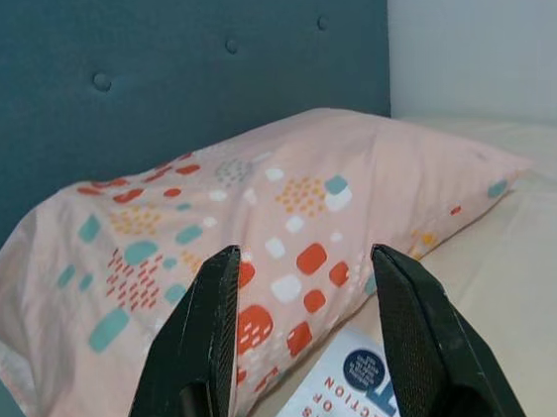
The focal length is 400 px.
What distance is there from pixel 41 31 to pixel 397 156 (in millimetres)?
439

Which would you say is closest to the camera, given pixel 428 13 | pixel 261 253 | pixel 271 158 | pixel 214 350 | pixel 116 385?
pixel 214 350

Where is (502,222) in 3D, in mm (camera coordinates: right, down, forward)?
(295, 18, 536)

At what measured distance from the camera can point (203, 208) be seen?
0.41 metres

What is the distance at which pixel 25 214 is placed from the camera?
19.00 inches

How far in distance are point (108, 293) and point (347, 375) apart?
21.6cm

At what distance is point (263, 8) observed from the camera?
646mm

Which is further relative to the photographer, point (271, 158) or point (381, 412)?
point (271, 158)

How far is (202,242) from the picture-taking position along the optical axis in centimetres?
37.6

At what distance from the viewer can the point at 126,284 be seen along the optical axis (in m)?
0.35

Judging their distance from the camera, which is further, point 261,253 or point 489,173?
point 489,173

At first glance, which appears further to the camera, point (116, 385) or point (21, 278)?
point (21, 278)

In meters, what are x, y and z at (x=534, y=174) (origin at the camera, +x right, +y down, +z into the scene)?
(0.385, -0.051, 0.615)

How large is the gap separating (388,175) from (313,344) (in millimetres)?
209

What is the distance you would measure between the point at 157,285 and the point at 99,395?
0.09 m

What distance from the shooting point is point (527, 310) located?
1.350 ft

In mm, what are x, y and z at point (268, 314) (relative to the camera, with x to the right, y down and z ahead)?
(-9, 93, 353)

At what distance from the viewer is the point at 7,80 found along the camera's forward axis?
43.9cm

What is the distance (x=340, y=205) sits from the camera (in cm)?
43.1

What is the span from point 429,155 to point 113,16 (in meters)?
0.43

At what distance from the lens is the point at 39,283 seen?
387mm

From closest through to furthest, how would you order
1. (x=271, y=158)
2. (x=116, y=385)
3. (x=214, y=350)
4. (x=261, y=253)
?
1. (x=214, y=350)
2. (x=116, y=385)
3. (x=261, y=253)
4. (x=271, y=158)

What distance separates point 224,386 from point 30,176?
49.7cm
